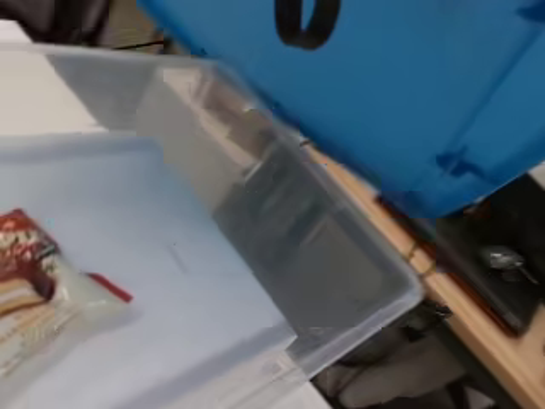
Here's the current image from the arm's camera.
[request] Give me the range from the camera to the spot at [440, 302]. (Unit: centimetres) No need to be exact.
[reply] 88cm
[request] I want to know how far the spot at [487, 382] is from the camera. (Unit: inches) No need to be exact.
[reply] 35in
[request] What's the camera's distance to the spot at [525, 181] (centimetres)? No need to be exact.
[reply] 101cm
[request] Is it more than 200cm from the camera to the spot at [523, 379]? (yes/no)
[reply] no
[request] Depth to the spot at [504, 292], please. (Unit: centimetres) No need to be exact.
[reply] 94cm
